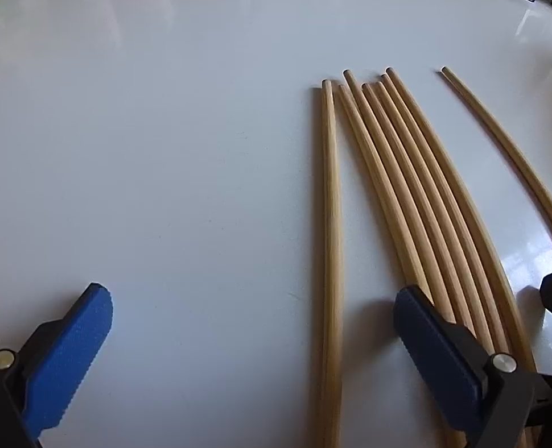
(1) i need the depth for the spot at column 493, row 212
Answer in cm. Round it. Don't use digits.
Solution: fourteen centimetres
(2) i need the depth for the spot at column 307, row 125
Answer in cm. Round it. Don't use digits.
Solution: fifteen centimetres
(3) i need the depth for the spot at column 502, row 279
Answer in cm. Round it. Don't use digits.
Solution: twelve centimetres
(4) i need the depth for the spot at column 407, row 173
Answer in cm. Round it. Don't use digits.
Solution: fourteen centimetres
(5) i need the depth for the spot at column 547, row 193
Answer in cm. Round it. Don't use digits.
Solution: fourteen centimetres
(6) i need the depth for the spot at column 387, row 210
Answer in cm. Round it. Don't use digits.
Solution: thirteen centimetres
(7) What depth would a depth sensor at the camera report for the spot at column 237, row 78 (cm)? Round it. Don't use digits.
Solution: sixteen centimetres
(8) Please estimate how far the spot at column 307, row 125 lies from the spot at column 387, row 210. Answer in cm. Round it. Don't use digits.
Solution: five centimetres
